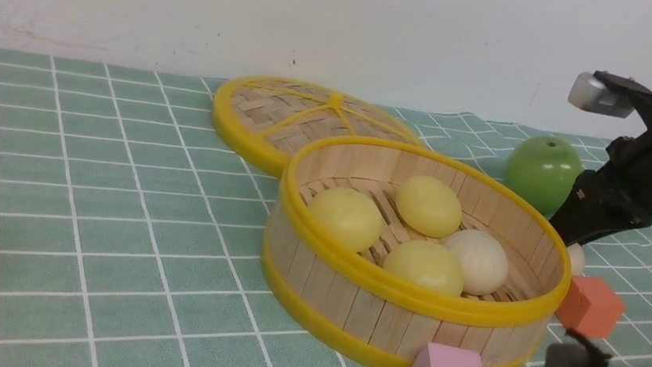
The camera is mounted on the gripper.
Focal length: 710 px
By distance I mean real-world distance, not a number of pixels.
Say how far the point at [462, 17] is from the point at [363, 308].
51.5 cm
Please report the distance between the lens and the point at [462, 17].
85.0 cm
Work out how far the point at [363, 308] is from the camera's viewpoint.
43.6 cm
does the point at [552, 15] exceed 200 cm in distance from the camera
no
